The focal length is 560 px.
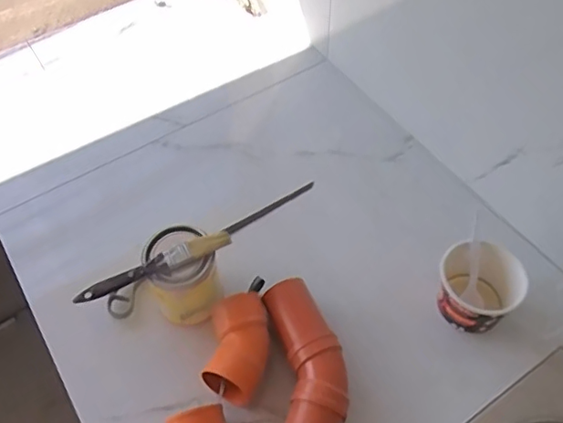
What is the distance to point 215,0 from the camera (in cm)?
130.9

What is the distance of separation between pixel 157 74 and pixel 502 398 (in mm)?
989

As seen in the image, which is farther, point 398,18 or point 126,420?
point 398,18

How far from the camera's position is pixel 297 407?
1.977 feet

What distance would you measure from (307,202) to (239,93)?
0.821 feet

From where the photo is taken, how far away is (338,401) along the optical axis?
2.000 ft

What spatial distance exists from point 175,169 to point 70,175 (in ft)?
0.522

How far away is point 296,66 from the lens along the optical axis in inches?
38.52

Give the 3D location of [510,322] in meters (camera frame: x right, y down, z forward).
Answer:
(0.284, 0.138, 0.707)

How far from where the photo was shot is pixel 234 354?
0.629 meters

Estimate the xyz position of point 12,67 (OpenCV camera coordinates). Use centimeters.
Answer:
(-56.0, -30.0, 115.7)

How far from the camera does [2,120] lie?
117.6 cm

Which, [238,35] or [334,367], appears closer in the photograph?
[334,367]

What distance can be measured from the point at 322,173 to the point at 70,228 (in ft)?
1.261

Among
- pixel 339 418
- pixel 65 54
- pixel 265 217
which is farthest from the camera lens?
pixel 65 54

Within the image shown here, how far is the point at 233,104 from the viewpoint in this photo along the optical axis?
95.5 centimetres

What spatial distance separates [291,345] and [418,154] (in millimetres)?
384

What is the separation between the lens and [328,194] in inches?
33.08

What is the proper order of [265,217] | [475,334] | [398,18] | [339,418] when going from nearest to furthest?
[339,418] < [475,334] < [265,217] < [398,18]

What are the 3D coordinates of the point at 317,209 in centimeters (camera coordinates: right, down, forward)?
(5.2, -0.3, 83.3)

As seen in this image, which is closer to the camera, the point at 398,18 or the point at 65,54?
the point at 398,18

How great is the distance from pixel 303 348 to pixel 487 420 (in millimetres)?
220

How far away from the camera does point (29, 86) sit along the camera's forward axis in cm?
118.8
